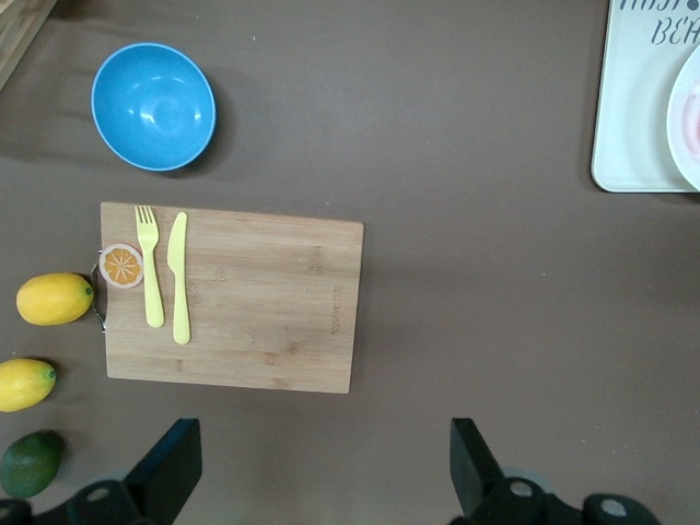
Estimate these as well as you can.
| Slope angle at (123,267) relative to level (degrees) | 1 |
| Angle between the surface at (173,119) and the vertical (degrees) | 89 |
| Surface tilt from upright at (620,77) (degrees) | 89 |
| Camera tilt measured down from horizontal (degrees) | 79 |
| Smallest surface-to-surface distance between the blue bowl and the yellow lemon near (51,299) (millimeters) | 160 |
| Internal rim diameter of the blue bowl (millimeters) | 123 |
